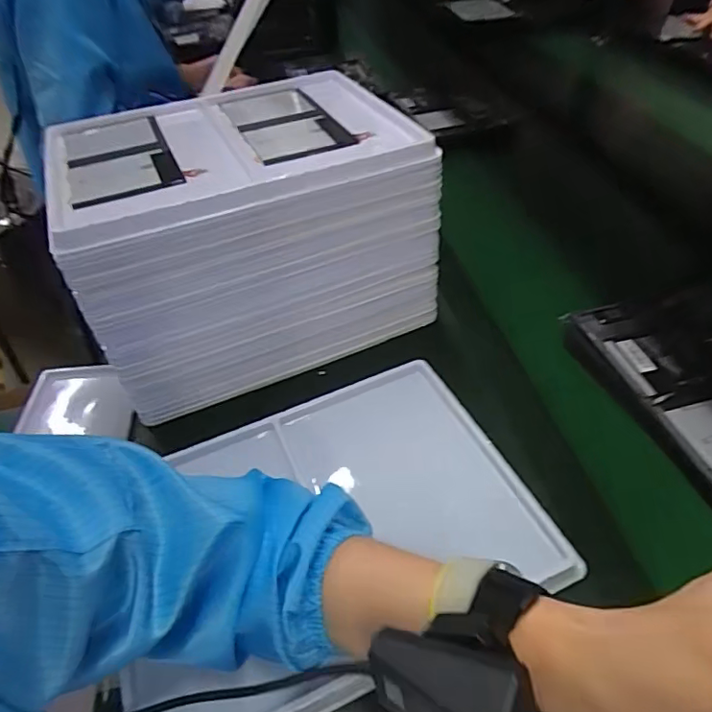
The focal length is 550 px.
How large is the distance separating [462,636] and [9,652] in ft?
0.69

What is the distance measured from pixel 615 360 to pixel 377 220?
0.27 m

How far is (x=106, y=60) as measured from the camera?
2.409 feet

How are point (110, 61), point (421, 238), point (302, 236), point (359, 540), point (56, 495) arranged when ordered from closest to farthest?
point (56, 495), point (359, 540), point (302, 236), point (421, 238), point (110, 61)

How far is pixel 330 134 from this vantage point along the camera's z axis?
0.52m

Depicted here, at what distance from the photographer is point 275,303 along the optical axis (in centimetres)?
50.5

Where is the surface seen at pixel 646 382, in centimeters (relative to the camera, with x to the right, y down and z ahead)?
(27.0, 2.5, 50.8)

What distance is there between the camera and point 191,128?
0.56 m

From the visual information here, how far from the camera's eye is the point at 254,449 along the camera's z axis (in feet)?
1.67

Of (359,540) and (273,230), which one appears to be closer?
(359,540)

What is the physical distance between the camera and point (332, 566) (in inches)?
12.29

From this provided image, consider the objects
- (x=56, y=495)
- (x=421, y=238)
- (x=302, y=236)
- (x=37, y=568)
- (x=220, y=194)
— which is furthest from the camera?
(x=421, y=238)

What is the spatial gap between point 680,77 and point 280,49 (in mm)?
880

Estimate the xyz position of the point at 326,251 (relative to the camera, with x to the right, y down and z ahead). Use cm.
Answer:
(-2.7, -9.4, 49.5)

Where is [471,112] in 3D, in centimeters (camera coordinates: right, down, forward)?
(21.5, -45.1, 101.4)

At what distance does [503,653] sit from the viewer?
22.6 cm

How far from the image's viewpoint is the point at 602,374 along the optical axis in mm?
517

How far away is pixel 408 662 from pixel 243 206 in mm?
339

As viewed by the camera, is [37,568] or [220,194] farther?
[220,194]

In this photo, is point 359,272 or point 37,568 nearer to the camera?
point 37,568

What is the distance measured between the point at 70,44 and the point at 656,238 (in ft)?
2.68

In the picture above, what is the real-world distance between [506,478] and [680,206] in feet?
1.64

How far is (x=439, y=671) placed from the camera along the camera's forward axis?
226 millimetres
